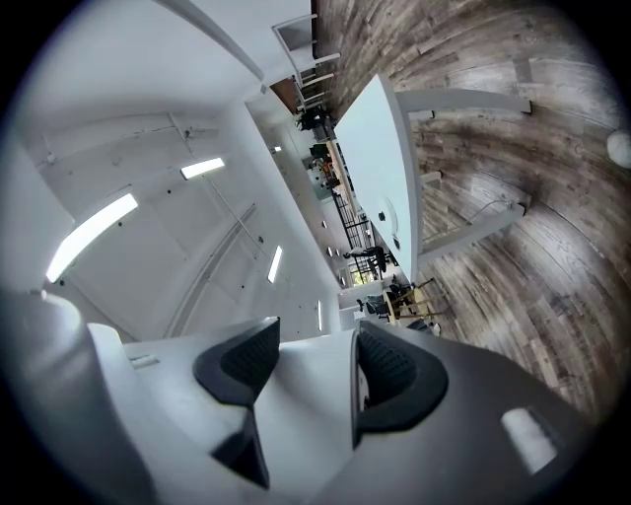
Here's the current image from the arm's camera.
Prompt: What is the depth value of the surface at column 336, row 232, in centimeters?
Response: 642.8 centimeters.

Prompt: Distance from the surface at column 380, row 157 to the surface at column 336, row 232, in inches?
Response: 242.0 inches.

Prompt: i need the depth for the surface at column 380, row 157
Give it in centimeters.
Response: 33.7 centimeters.

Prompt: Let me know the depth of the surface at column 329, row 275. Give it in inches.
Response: 244.1 inches.

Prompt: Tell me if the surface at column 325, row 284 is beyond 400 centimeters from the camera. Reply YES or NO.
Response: YES.

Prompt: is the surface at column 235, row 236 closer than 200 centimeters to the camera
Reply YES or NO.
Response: NO.

